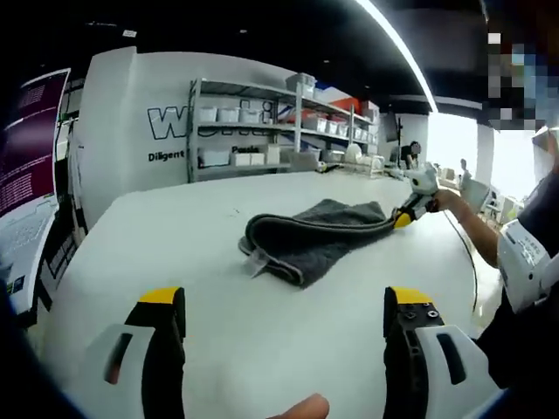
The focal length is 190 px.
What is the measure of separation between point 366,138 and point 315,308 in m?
4.811

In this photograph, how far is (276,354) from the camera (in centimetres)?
13.8

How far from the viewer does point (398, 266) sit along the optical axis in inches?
10.64

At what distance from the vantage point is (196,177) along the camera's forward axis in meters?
2.001

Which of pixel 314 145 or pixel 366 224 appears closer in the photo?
pixel 366 224

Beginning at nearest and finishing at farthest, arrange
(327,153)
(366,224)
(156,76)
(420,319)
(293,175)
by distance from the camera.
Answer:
(420,319), (366,224), (293,175), (156,76), (327,153)

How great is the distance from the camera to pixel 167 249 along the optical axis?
0.308 metres

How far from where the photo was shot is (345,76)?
3.221m

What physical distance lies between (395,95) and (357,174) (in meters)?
4.768

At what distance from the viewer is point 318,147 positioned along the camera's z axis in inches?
151.97

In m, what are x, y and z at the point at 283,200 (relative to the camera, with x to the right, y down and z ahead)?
(0.002, -0.029, 0.655)

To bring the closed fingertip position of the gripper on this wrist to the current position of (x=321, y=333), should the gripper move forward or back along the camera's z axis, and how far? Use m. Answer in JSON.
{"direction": "forward", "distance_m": 0.039}

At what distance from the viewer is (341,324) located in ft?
0.570

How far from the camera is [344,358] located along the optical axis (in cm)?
12.9

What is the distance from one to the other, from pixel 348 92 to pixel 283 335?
5.471m

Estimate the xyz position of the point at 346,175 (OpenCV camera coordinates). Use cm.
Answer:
(50.4, -26.7, 139.7)

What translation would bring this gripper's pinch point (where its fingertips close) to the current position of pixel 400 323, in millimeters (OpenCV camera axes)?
(59, 5, -61)

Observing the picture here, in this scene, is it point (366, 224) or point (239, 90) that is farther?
point (239, 90)

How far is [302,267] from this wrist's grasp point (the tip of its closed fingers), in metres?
0.137

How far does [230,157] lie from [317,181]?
183.7 centimetres

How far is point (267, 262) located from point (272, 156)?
2697 mm

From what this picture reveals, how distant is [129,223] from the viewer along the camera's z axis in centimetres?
39.9

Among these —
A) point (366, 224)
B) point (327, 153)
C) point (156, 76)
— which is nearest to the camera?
point (366, 224)

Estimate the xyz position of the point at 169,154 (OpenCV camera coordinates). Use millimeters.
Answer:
(-1595, -752, 2160)

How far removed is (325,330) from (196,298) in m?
0.166

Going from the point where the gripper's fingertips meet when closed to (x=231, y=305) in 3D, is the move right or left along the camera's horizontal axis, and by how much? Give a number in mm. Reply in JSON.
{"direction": "left", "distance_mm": 62}

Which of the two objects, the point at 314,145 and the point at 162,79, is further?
the point at 314,145
